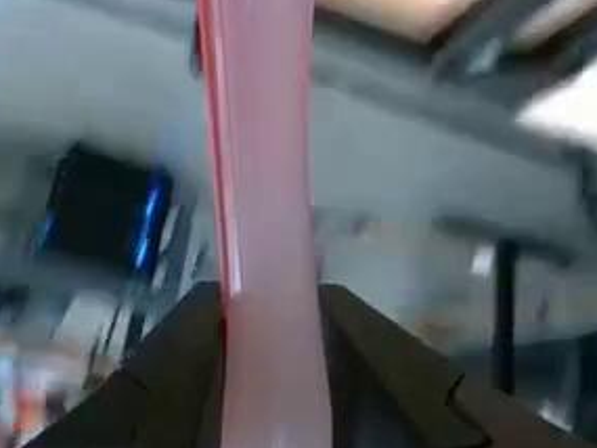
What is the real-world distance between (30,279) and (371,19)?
272.5 centimetres

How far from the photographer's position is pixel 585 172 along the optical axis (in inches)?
72.60

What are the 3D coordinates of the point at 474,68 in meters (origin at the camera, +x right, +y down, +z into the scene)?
(0.104, -0.094, 0.417)

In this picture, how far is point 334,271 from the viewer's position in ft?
12.558

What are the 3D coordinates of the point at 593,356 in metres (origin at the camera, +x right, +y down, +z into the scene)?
(1.631, 0.740, 4.018)

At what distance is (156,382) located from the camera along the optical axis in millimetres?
70

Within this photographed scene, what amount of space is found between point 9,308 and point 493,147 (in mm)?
2082

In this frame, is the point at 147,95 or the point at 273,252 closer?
the point at 273,252

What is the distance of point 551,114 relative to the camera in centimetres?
47.5

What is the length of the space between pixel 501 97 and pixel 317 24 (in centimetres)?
12.7

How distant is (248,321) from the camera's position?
0.323 ft

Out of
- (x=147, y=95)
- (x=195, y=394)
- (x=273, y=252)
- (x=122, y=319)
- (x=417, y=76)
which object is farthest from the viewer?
(x=122, y=319)

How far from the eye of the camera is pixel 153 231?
9.151 ft

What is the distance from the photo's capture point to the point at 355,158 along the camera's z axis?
2.508 meters

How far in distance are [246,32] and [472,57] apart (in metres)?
0.352

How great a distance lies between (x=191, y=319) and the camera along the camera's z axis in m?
0.089

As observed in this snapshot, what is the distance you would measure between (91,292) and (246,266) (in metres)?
2.955

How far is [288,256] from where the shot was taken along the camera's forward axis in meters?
0.098

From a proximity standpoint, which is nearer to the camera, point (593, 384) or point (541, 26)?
point (541, 26)

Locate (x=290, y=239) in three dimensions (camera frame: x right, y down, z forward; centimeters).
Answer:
(-0.1, 0.2, 9.8)

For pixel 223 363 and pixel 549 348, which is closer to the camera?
pixel 223 363

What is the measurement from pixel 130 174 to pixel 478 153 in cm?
137.3

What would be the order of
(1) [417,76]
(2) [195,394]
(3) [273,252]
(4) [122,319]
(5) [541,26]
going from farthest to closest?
(4) [122,319] > (1) [417,76] > (5) [541,26] > (3) [273,252] > (2) [195,394]
